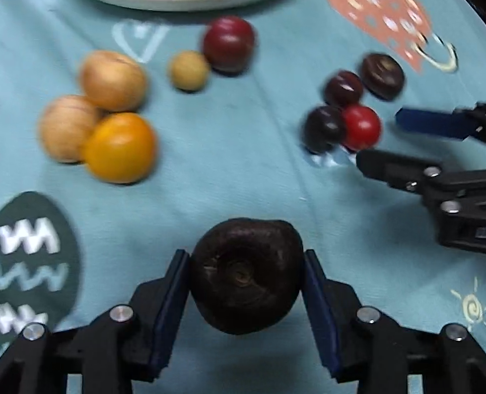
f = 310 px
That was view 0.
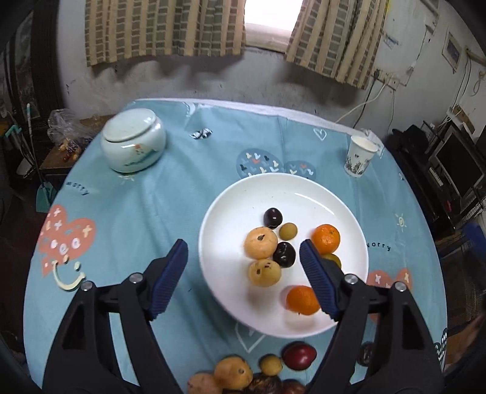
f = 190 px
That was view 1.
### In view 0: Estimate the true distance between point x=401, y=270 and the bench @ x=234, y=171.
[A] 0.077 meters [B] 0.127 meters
[B] 0.127 meters

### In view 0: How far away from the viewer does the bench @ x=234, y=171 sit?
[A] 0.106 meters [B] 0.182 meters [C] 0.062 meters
[B] 0.182 meters

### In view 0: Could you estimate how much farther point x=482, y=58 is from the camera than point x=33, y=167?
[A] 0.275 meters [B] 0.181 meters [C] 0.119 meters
[C] 0.119 meters

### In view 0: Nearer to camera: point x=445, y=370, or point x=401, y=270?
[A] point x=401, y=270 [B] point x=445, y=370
[B] point x=445, y=370

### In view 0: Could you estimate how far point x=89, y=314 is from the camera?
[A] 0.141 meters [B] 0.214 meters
[A] 0.141 meters

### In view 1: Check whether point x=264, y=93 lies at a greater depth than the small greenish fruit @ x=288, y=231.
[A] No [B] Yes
[B] Yes

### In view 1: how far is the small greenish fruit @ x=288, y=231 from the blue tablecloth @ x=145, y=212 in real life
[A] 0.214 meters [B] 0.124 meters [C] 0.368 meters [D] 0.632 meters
[A] 0.214 meters

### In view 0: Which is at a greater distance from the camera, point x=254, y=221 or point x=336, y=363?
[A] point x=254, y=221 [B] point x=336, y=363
[A] point x=254, y=221

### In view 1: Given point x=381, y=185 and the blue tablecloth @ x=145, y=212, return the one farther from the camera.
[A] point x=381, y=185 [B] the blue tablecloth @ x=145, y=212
[A] point x=381, y=185

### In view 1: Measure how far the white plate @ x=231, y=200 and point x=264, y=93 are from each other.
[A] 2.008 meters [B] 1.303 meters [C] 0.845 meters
[C] 0.845 meters

